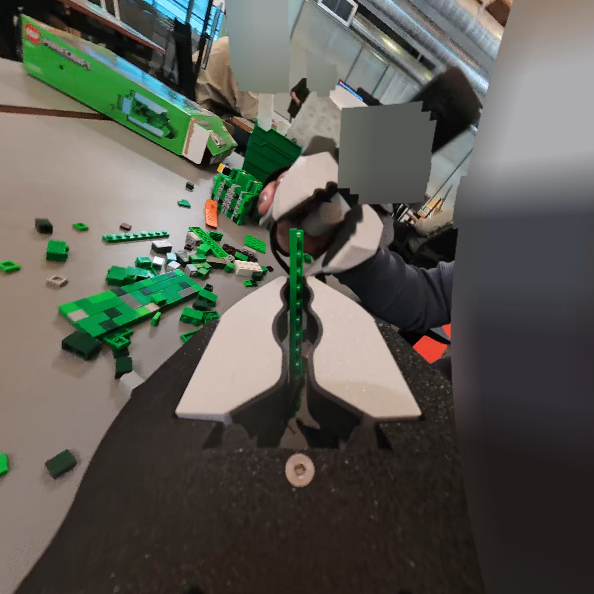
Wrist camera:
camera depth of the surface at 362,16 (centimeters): 462.1
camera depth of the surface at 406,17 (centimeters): 372.5
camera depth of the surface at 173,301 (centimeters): 20.7
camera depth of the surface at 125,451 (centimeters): 5.6
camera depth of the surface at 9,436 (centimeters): 11.1
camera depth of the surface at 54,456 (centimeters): 11.1
